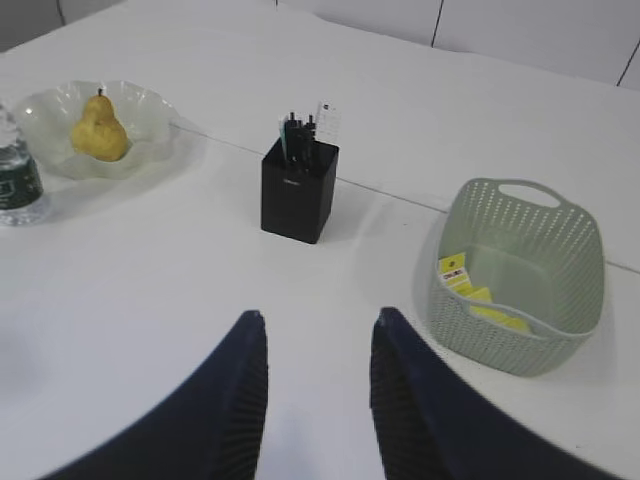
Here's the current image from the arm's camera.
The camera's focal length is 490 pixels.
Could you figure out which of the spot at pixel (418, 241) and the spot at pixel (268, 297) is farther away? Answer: The spot at pixel (418, 241)
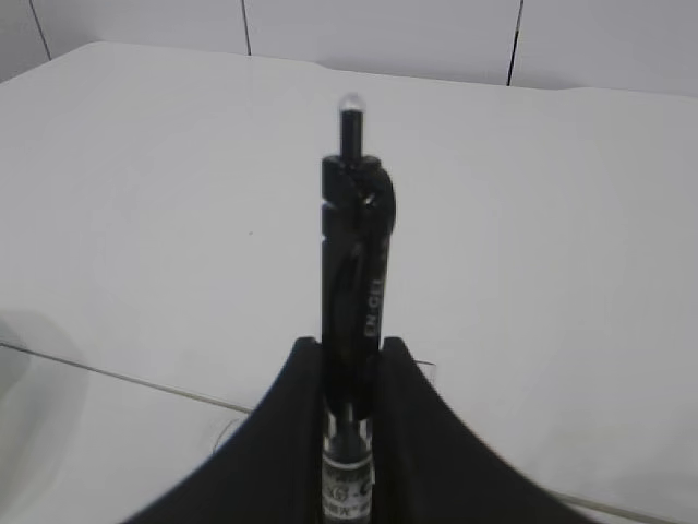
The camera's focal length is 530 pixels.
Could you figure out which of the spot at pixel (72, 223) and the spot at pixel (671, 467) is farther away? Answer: The spot at pixel (72, 223)
